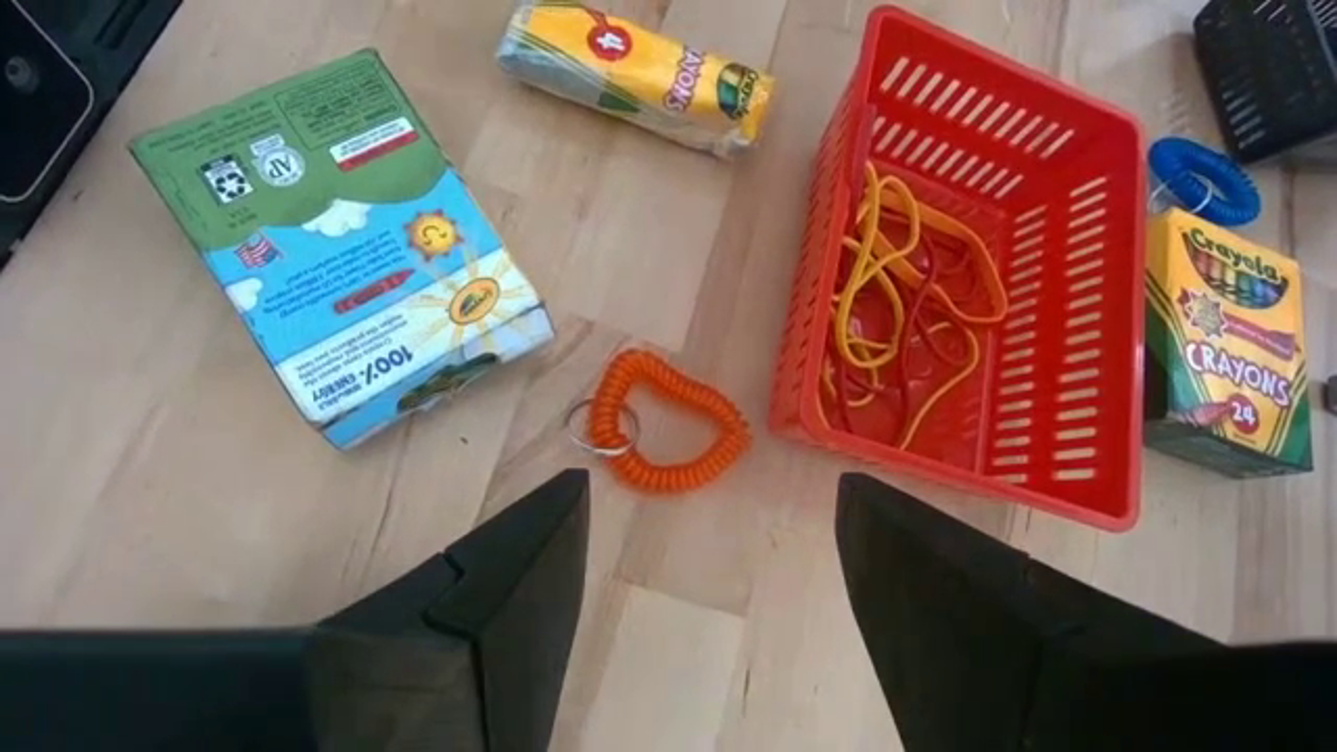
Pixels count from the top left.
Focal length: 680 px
closest to lens, the yellow-green crayon box or the small yellow wrapped crayon pack: the small yellow wrapped crayon pack
distance between the flat green-and-blue printed packet @ (345, 241) and the small yellow wrapped crayon pack @ (638, 74): 11.2 centimeters
longest extent of the flat green-and-blue printed packet: 10.3 centimeters
the flat green-and-blue printed packet real width: 7.2 centimeters
